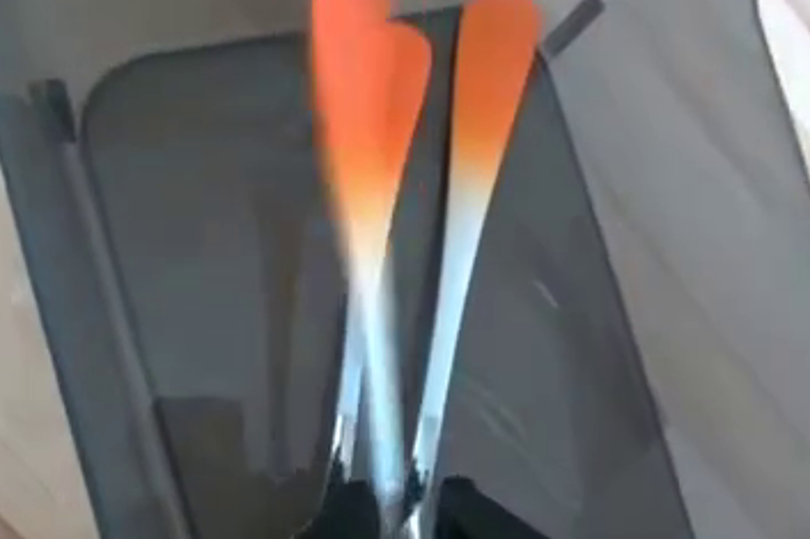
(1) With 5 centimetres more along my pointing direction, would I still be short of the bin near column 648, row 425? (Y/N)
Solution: Y
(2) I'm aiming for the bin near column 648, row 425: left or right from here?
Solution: Right
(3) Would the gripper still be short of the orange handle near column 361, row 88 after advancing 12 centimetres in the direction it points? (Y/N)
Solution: N
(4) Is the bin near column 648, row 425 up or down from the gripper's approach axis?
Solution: Down
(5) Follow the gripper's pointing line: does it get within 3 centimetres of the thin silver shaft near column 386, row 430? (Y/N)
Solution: Y
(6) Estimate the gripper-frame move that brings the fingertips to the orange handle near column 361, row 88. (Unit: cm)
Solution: Left: 0.7 centimetres / up: 5.9 centimetres / forward: 9.3 centimetres
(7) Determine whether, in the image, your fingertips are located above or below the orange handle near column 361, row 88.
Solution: Below
